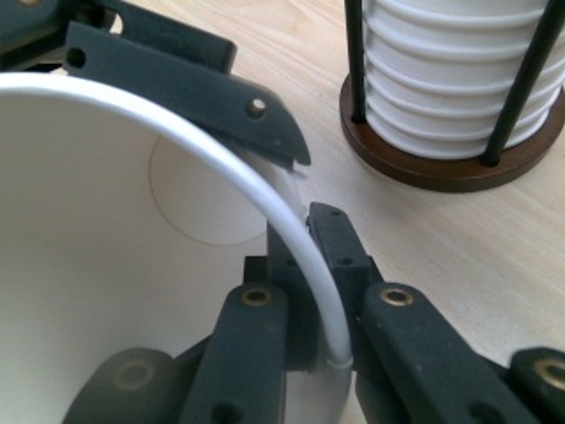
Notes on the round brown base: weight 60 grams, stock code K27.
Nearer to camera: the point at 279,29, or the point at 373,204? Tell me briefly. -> That's the point at 373,204.
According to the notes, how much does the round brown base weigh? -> The round brown base weighs 60 grams.
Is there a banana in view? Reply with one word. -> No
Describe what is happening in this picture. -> Black gripper fingers are on both sides of the rim of a white, round, open container. Behind it, a stack of white ribbed items stands on a dark brown round base with black rods. Everything is on a light wood-grain surface.
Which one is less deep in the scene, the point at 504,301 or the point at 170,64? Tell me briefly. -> The nearer one is the point at 170,64.
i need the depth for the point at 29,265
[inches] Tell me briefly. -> 4.3 inches from the camera.
